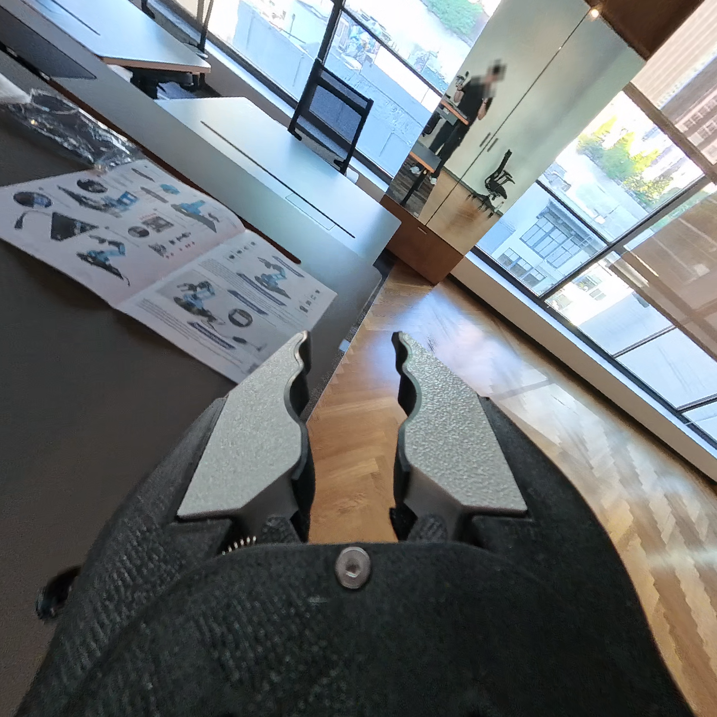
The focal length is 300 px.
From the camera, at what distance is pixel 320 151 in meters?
2.206

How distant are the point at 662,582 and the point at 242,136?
4286 mm

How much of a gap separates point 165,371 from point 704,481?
6375 mm

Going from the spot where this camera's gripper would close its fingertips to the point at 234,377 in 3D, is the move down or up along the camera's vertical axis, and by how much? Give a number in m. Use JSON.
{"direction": "down", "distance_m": 0.038}

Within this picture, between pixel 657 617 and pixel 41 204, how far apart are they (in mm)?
3686

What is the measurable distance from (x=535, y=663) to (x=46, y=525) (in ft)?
1.172

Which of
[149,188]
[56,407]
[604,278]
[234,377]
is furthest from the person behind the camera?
[604,278]

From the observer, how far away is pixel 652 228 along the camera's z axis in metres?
2.810

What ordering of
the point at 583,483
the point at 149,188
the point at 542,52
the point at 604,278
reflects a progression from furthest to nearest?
the point at 604,278 > the point at 583,483 > the point at 542,52 > the point at 149,188

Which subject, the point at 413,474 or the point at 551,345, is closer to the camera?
the point at 413,474

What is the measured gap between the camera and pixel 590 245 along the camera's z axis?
3088 millimetres

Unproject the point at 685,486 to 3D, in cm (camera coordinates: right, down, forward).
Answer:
(399.4, 156.4, 367.9)

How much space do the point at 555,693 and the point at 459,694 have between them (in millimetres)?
12

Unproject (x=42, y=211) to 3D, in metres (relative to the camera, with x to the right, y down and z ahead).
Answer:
(-0.409, -0.191, 0.389)

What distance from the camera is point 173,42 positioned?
1.782 meters

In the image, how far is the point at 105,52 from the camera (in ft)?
4.350

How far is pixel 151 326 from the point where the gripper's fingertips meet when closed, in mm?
340

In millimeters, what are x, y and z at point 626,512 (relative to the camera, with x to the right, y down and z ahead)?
(2386, 1375, 2679)

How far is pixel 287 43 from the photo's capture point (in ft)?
9.360

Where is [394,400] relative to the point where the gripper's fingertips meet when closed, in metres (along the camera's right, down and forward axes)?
(0.240, 0.289, 1.839)

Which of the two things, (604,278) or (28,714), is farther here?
(604,278)

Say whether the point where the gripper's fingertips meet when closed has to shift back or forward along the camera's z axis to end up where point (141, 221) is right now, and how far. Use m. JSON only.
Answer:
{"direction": "forward", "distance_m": 0.296}

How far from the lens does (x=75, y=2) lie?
1.450 meters

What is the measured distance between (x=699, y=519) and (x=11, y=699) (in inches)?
211.74

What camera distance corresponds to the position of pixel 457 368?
8.442ft

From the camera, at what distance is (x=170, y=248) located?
44.5cm

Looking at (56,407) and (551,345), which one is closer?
(56,407)
